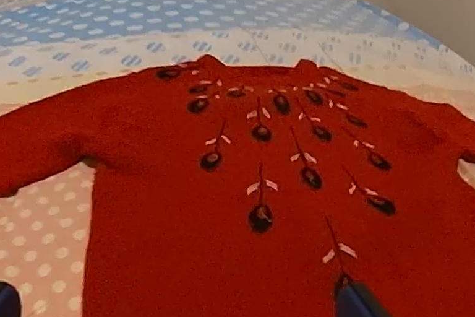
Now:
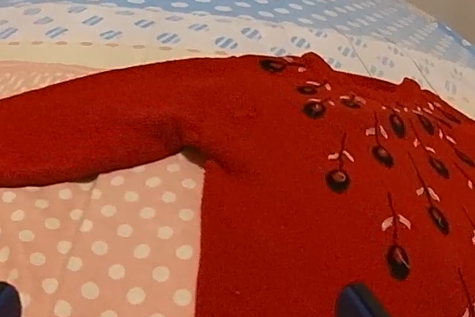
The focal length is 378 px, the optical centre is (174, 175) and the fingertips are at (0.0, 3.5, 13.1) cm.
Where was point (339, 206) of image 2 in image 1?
[208, 182]
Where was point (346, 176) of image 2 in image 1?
[219, 156]
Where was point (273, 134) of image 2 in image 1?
[158, 132]
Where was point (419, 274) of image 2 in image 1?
[281, 226]
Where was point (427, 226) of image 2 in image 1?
[297, 186]
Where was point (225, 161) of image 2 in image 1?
[114, 162]
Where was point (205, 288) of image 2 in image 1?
[93, 261]
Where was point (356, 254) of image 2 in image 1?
[221, 218]
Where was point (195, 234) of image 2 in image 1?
[88, 220]
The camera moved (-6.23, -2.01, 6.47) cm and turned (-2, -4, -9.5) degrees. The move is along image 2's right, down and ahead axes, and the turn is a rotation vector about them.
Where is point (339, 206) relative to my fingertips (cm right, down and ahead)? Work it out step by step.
Match in image 1: (208, 182)
Lens distortion: too large to triangulate
Estimated depth ≈ 23.7 cm
Right of the camera ≈ 11.1 cm
Down from the camera ≈ 2.1 cm
Offset = (right, down, depth) - fingertips = (11.1, 2.1, 23.7) - (0.0, 3.5, 13.1) = (11.1, -1.4, 10.6) cm
Is that point where the fingertips would close? no
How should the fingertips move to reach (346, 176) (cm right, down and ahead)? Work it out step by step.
Match in image 1: (219, 156)
Lens distortion: too large to triangulate
Estimated depth ≈ 26.0 cm
Right of the camera ≈ 12.8 cm
Down from the camera ≈ 0.1 cm
Offset = (right, down, depth) - fingertips = (12.8, 0.1, 26.0) - (0.0, 3.5, 13.1) = (12.8, -3.4, 12.9) cm
Is that point where the fingertips would close? no
